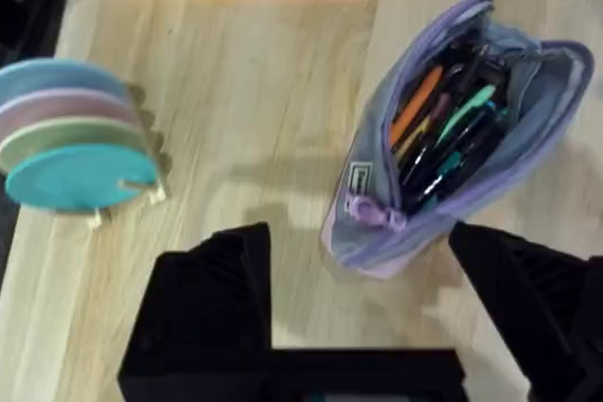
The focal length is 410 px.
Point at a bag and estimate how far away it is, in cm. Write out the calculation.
Pixel: (374, 239)
Opposite edges: (344, 266), (530, 36)
Span in pixels = √((530 - 344)² + (266 - 36)²) = 296 px
Actual span ≈ 21.8 cm
Depth = focal length × actual span / span in pixels = 410 × 21.8 / 296 = 30.2 cm
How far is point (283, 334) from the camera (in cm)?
36.9
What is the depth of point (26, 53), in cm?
136.9
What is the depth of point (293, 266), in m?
0.370
